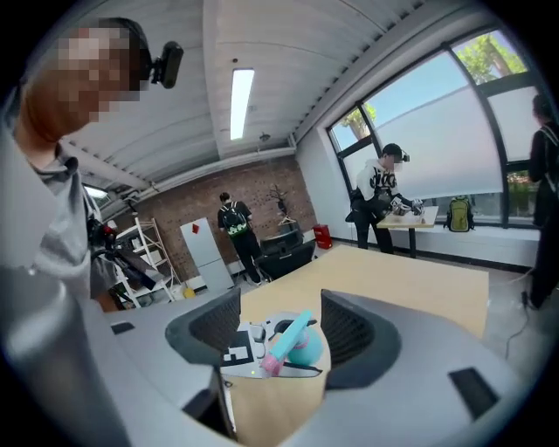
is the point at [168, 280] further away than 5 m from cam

Nope

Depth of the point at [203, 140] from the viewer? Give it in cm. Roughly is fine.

About 184 cm from the camera.

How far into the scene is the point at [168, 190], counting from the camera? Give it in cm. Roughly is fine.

Roughly 242 cm from the viewpoint.

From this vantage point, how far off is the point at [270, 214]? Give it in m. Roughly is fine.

Approximately 3.19 m.

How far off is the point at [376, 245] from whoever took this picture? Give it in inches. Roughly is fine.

Its depth is about 84 in.

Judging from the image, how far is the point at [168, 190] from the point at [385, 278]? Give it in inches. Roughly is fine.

Best guess: 146 in.

